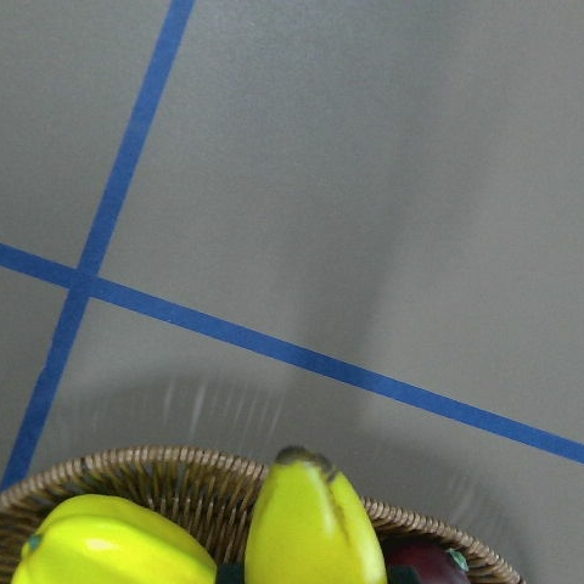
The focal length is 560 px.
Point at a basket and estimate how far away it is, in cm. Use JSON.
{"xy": [206, 489], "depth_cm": 26.4}
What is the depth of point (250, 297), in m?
0.281
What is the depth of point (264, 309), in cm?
28.2
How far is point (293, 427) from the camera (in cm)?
28.8
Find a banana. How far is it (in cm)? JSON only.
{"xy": [310, 535], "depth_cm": 18.0}
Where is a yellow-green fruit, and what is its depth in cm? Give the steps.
Pixel: (97, 538)
Opposite edges: (29, 538), (194, 538)
Span in the image = 194 - 29 = 165 px
Real span ≈ 6.7 cm
Depth = focal length × real span / span in the image = 560 × 6.7 / 165 = 22.7 cm
